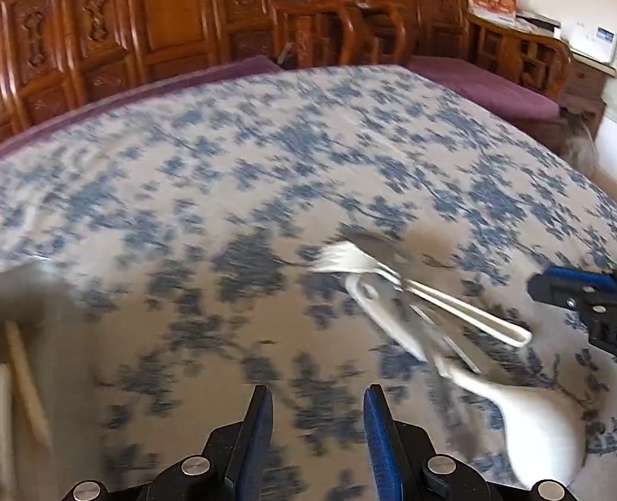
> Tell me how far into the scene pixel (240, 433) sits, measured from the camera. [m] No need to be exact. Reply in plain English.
The camera sees pixel (240, 433) at a depth of 0.09 metres.
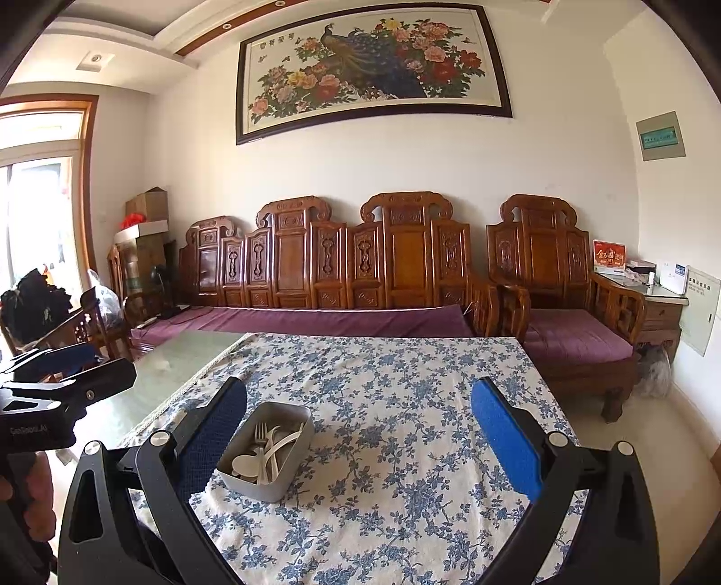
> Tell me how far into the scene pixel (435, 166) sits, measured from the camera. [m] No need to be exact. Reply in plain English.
The camera sees pixel (435, 166) at a depth of 1.39 metres.
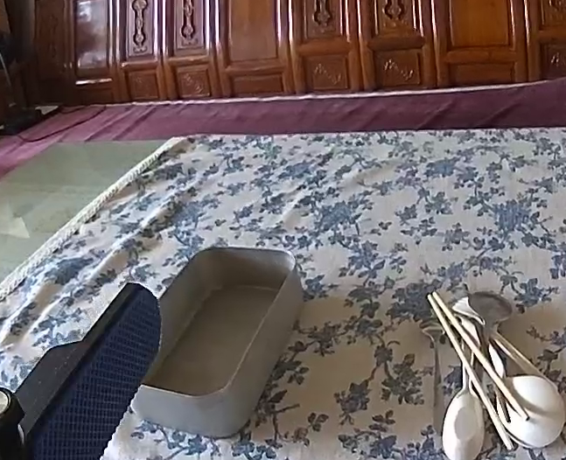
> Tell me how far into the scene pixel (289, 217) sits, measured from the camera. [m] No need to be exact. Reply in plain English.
The camera sees pixel (289, 217) at a depth of 0.73 metres.
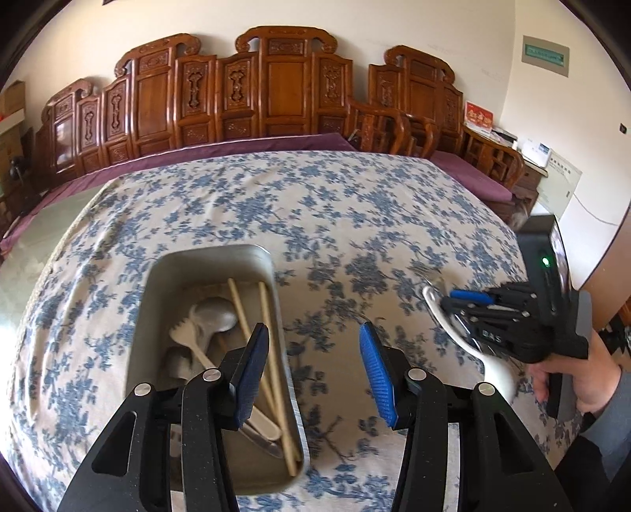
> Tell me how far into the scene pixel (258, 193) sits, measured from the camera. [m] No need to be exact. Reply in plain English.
The camera sees pixel (258, 193) at a depth of 0.41 metres.
